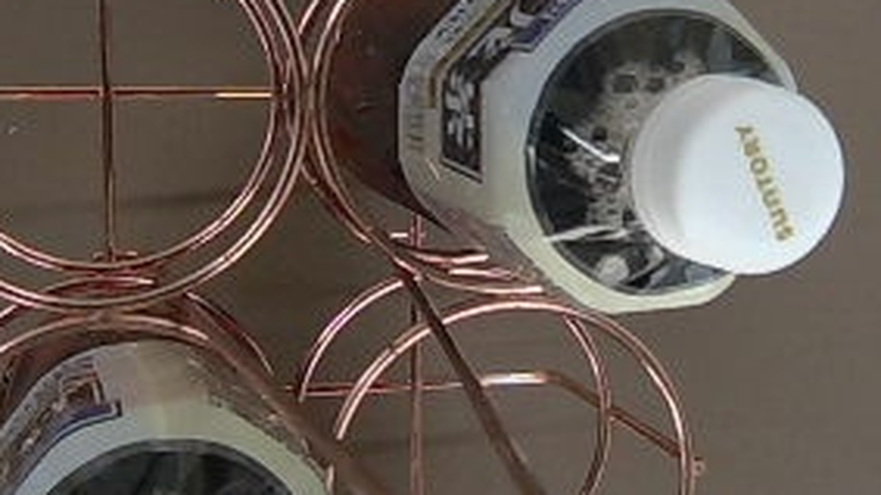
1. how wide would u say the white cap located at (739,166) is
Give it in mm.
35 mm
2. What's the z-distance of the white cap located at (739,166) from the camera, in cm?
23.6 cm
